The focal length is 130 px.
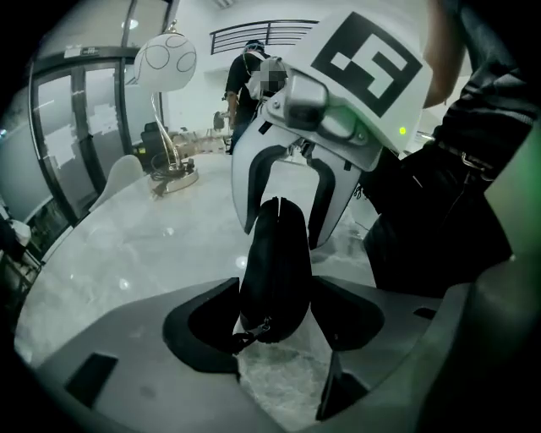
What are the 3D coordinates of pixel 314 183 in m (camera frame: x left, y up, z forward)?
(-0.122, 0.100, 0.370)

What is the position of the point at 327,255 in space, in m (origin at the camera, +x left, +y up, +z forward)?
(-0.078, -0.058, 0.173)

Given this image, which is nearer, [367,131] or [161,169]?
[367,131]

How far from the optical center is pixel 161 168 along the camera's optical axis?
279mm

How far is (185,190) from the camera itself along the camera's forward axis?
0.895ft

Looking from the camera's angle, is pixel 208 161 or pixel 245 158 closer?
pixel 245 158

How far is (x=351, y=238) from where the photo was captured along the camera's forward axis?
0.20 m

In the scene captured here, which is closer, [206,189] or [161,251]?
[161,251]

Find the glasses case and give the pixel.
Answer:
(275, 254)

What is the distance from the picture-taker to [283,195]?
292mm

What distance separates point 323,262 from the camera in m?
0.16

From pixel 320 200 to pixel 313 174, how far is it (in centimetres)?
35.0

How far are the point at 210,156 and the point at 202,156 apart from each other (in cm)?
3.5

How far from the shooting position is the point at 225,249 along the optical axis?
6.54 inches

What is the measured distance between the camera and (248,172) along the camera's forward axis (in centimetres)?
10.6

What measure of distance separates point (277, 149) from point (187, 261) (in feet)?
0.55

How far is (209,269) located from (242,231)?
7.5 cm

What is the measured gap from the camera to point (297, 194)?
30.2 centimetres
